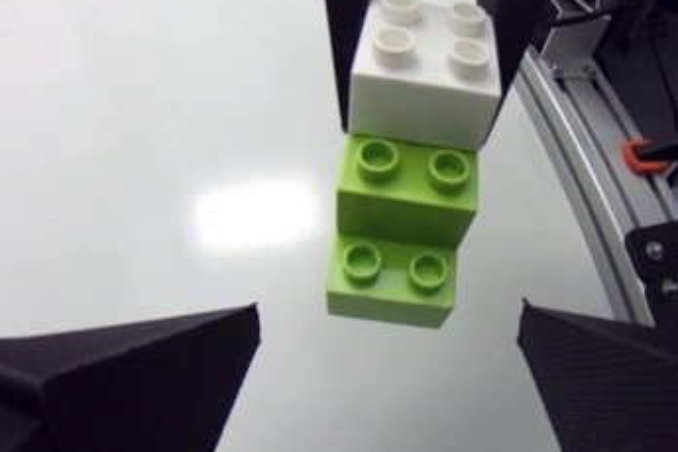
(1) Looking at the gripper camera image, is the white brick @ (427, 93) wider than 2 inches? (yes/no)
Solution: No
(2) Robot gripper fingers open to 2 inches: is the lime green brick @ (392, 280) narrow enough to fit between them? (yes/no)
Solution: Yes
(3) Up or down in the image: which way must the lime green brick @ (392, 280) move to reach the white brick @ (427, 93)?
Solution: Up
